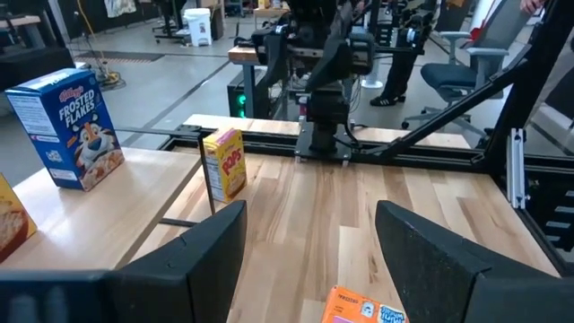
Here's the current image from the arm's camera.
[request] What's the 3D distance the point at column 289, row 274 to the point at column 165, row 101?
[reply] 129.2 in
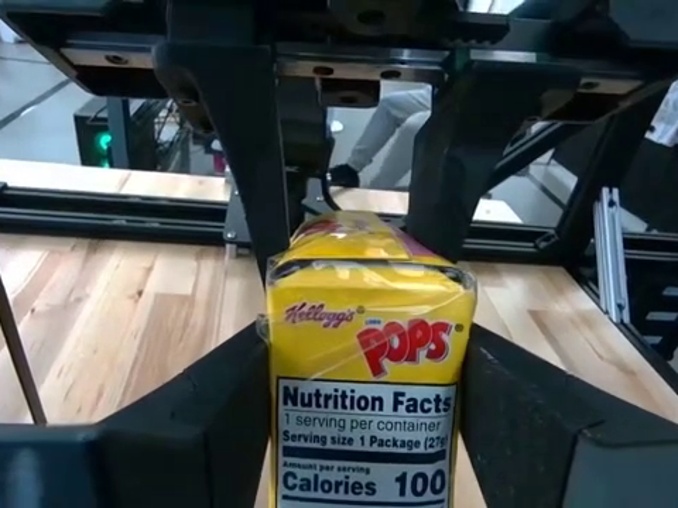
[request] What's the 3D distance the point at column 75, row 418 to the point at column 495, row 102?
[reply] 13.2 in
